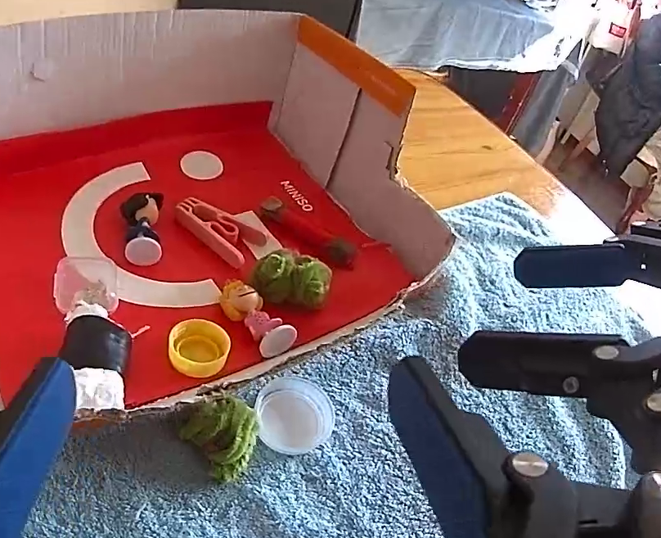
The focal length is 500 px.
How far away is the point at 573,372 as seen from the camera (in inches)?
4.91

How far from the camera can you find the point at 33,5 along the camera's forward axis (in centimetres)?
99.0

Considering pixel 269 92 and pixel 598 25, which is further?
pixel 598 25

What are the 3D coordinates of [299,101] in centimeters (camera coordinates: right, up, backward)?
(-2.3, 13.3, -38.5)

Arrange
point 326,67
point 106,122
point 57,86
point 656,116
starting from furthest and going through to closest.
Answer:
point 656,116, point 326,67, point 106,122, point 57,86

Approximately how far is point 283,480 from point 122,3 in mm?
1368

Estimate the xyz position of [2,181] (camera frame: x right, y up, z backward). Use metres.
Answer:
(-0.216, 0.057, -0.278)

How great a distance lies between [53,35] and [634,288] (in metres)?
0.540

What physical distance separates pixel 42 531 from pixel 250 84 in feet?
1.102

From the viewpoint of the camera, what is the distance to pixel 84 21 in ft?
0.849

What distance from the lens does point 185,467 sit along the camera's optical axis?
210mm

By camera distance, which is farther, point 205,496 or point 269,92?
point 269,92

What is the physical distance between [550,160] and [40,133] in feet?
7.918

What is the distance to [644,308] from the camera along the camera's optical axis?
42.4 centimetres

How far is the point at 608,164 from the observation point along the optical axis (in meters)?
2.049

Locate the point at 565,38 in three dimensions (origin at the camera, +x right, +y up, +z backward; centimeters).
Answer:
(83.4, 73.9, -144.3)

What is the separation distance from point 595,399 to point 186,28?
323 millimetres

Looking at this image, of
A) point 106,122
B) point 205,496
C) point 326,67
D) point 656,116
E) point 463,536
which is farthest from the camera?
point 656,116

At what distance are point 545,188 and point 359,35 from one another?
0.530 meters

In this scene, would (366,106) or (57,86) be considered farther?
(366,106)

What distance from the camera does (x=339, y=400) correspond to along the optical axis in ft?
0.867

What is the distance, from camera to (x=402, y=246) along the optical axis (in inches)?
13.24

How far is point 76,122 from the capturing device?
0.300 metres
